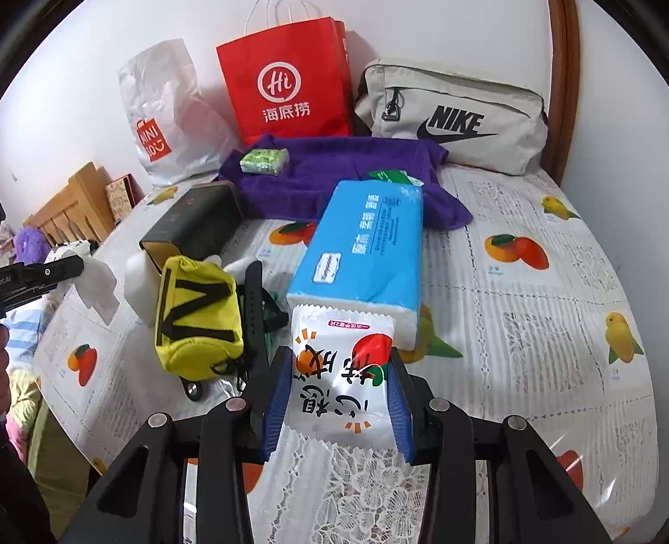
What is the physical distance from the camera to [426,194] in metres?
0.271

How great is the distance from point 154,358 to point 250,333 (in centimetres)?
11.8

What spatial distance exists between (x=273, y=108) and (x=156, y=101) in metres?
0.245

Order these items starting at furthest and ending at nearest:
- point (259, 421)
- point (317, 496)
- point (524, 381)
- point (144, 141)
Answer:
point (144, 141), point (524, 381), point (317, 496), point (259, 421)

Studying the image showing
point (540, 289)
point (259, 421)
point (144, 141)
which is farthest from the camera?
point (144, 141)

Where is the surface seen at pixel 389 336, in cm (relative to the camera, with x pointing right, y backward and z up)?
(2.4, -11.1, -2.8)

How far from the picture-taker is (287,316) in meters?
0.215

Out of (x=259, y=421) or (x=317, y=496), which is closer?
(x=259, y=421)

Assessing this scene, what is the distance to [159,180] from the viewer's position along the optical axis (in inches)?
20.36

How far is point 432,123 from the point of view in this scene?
37.0 centimetres

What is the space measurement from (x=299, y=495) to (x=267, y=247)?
250 mm

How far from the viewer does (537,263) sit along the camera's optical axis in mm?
232

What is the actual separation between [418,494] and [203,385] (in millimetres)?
182

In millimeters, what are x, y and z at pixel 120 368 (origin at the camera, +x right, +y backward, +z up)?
(-231, -202, -99)

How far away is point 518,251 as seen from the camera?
246 mm

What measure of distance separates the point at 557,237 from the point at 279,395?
367 millimetres

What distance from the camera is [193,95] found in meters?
0.407

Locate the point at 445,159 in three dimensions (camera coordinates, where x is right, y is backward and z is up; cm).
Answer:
(18.2, -38.6, 18.9)

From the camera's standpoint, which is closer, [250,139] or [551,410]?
[551,410]

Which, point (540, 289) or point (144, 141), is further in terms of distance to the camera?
point (144, 141)

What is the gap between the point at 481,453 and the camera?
0.190ft

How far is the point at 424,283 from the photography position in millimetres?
233

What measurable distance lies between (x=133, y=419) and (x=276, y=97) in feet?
1.761
